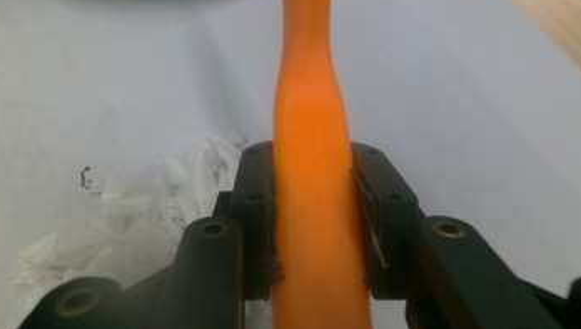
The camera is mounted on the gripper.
<question>Camera-to-pixel (526,174) range?</question>
<answer>20.0 centimetres.</answer>
<question>What is the depth value of pixel (106,191)?</question>
<answer>17.0 centimetres.</answer>
<question>Between pixel (107,89) and pixel (416,67), which is further from where the shot was taken?</question>
<answer>Pixel (416,67).</answer>
<question>How far apart, point to point, are pixel (416,67) and pixel (565,264)?</question>
<answer>13.0 centimetres.</answer>
<question>I need the actual distance from pixel (107,89) to pixel (19,229), not the on-screen one.</question>
<answer>8.3 centimetres.</answer>
<question>How far is pixel (438,306) from me, looking through this camera?</question>
<answer>6.5 centimetres.</answer>
<question>More than 10 centimetres between the camera and pixel (19,229)?</question>
<answer>Yes.</answer>
<question>What distance is pixel (565,264) from the camera at?</question>
<answer>18.0 centimetres.</answer>
